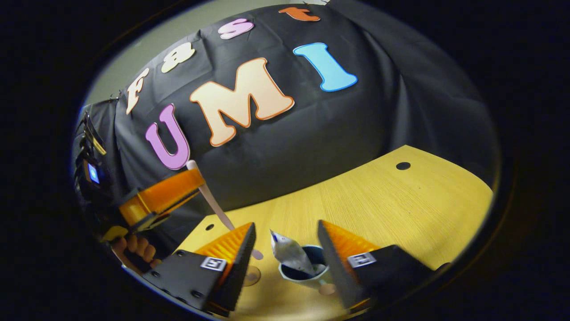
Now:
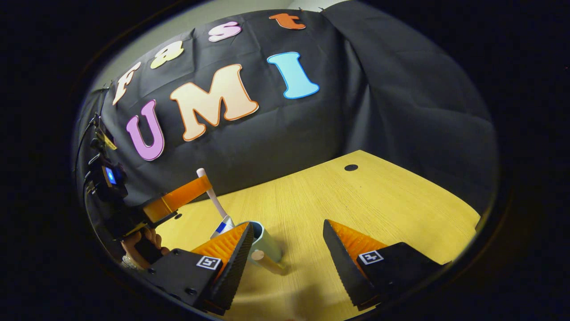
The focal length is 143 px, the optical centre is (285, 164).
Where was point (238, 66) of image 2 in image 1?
[263, 60]
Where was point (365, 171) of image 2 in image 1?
[419, 169]
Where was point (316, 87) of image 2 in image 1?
[354, 78]
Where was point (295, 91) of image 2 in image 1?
[332, 83]
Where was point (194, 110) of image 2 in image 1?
[220, 111]
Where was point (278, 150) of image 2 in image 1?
[321, 150]
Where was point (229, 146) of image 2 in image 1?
[265, 148]
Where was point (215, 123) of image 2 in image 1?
[246, 124]
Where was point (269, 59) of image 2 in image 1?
[295, 51]
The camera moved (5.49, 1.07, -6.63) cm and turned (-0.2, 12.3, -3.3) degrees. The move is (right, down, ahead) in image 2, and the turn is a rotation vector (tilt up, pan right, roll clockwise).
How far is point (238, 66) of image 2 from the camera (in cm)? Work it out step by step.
In image 1: (263, 60)
Lens distortion: too large to triangulate
Depth by eye ≈ 44.2 cm
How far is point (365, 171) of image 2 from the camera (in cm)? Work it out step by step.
In image 1: (419, 169)
Lens distortion: too large to triangulate
Depth by eye ≈ 42.9 cm
